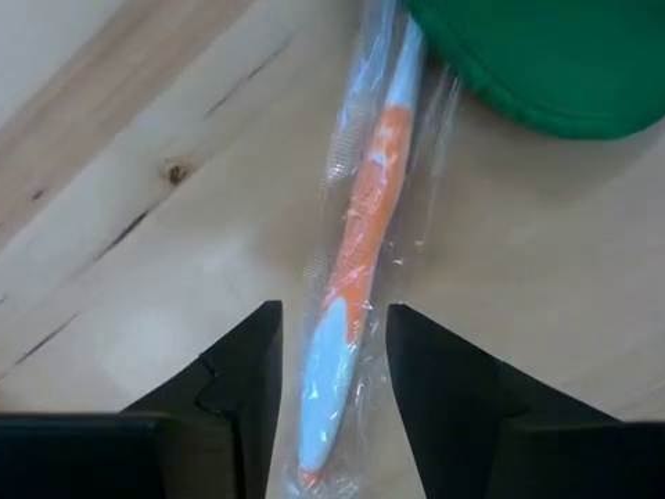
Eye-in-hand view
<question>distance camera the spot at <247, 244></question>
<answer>12 centimetres</answer>
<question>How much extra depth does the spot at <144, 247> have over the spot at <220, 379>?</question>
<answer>6 centimetres</answer>
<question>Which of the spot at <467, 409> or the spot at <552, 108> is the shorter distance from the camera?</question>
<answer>The spot at <467, 409></answer>
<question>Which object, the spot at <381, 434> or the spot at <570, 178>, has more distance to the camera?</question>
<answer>The spot at <381, 434></answer>
